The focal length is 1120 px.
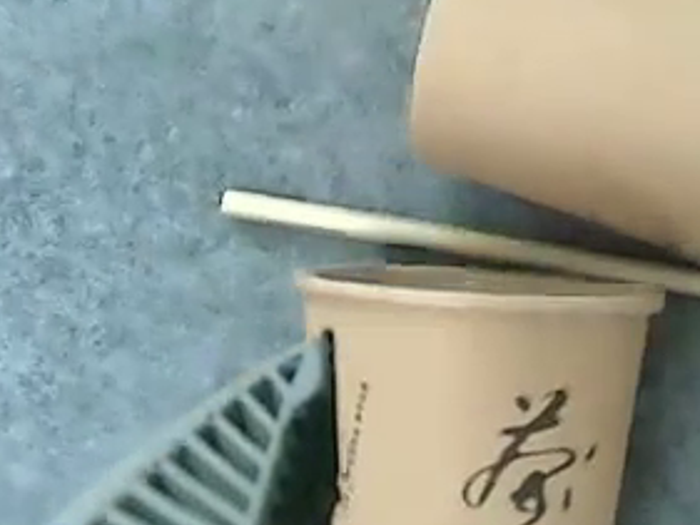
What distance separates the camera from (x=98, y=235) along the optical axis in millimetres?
274

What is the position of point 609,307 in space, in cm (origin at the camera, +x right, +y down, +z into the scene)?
(4.5, 0.8, 19.3)

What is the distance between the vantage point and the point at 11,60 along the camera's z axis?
0.282 metres

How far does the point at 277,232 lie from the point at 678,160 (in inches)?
4.07

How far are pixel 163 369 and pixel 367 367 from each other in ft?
0.273

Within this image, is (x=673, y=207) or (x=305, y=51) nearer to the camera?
(x=673, y=207)

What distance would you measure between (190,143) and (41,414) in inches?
2.84

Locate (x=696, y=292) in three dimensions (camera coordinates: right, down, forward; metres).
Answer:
(0.078, 0.007, 0.248)

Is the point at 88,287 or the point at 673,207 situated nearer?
the point at 673,207

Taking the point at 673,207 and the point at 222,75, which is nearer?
the point at 673,207

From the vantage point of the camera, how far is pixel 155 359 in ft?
0.885

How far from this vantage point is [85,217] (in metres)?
0.275

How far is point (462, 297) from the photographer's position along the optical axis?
189 millimetres

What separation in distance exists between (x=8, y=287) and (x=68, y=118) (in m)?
0.043

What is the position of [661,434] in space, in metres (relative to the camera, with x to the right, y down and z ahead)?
(0.070, 0.039, 0.249)

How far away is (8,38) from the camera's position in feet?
0.927

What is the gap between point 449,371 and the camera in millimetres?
192

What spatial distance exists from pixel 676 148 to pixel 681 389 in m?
0.073

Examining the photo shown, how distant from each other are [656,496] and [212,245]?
4.62 inches

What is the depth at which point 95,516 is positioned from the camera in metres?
0.102

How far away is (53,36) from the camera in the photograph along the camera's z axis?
28.1cm
